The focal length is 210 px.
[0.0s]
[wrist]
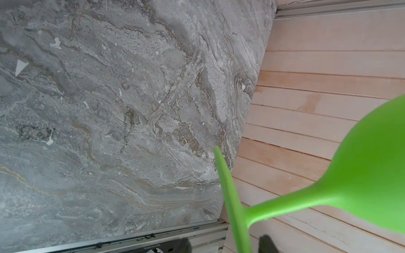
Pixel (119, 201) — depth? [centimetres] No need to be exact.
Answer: 41
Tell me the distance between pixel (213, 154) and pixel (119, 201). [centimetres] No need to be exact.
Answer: 26
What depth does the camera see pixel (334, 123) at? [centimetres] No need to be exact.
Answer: 59
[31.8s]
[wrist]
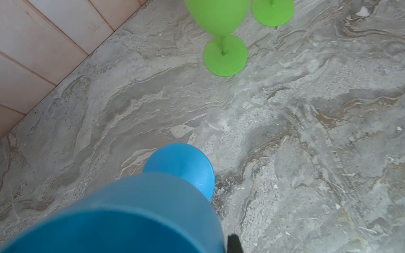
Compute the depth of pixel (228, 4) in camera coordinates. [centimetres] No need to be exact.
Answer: 21
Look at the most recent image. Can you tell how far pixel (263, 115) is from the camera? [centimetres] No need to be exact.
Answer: 33
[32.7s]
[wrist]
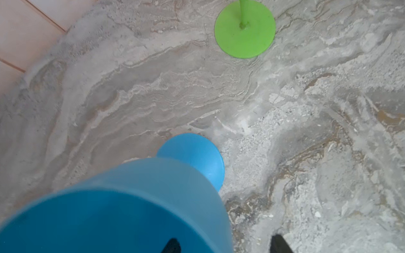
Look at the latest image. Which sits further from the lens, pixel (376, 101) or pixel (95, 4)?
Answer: pixel (95, 4)
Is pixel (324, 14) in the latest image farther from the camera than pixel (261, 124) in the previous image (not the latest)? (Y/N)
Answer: N
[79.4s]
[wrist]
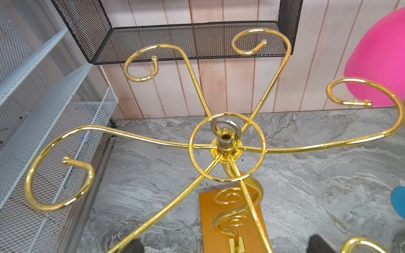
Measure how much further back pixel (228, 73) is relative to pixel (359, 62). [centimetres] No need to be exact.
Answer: 33
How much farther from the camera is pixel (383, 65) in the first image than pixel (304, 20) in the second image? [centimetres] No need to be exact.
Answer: 19
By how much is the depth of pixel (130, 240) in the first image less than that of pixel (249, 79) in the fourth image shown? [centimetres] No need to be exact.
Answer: 11
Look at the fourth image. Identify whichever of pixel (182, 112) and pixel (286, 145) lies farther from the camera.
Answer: pixel (182, 112)
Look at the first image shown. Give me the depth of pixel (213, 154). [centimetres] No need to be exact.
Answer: 60
